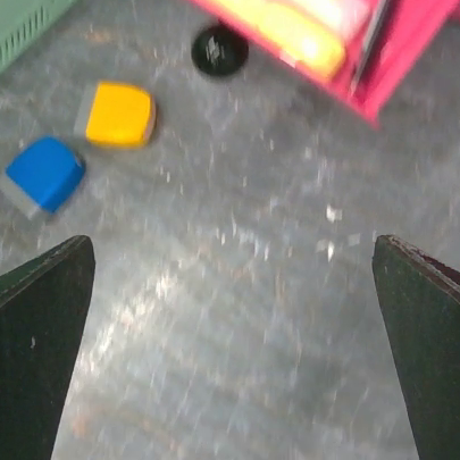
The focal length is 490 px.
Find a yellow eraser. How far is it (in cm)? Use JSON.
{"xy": [309, 44], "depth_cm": 24.5}
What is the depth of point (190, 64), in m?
0.376
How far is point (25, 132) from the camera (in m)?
0.378
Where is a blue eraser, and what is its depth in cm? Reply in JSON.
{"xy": [41, 178], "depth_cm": 34.1}
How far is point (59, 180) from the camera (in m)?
0.340
